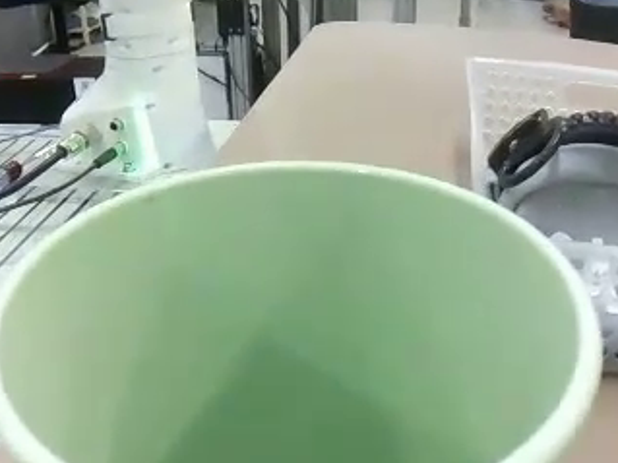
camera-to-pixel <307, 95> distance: 71.7 centimeters.
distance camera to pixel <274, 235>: 12.9 centimeters.
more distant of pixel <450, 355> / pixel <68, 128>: Pixel <68, 128>.
